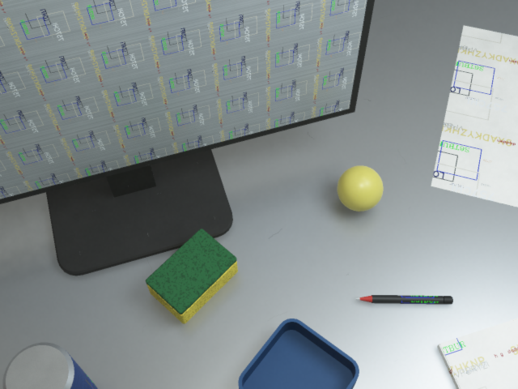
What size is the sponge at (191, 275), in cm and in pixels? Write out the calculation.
Physical size ≈ 9.5 cm
Edge pixels: (162, 304), (222, 246)
Size in pixels = √((222 - 162)² + (304 - 246)²) = 83 px
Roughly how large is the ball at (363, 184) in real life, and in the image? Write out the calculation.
Physical size ≈ 5.5 cm
Edge pixels: (344, 204), (376, 172)
Size in pixels = √((376 - 344)² + (204 - 172)²) = 45 px
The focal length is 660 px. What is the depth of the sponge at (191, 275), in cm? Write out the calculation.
Distance from the camera = focal length · physical size / size in pixels = 660 · 9.5 / 83 = 75.5 cm
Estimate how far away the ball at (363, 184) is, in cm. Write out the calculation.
Distance from the camera = focal length · physical size / size in pixels = 660 · 5.5 / 45 = 80.7 cm
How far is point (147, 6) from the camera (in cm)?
58.6
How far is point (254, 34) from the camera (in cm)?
65.6
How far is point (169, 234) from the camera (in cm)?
81.1
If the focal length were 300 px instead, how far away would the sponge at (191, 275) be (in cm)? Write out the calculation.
Distance from the camera = focal length · physical size / size in pixels = 300 · 9.5 / 83 = 34.3 cm
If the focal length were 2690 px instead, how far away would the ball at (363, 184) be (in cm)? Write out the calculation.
Distance from the camera = focal length · physical size / size in pixels = 2690 · 5.5 / 45 = 328.8 cm
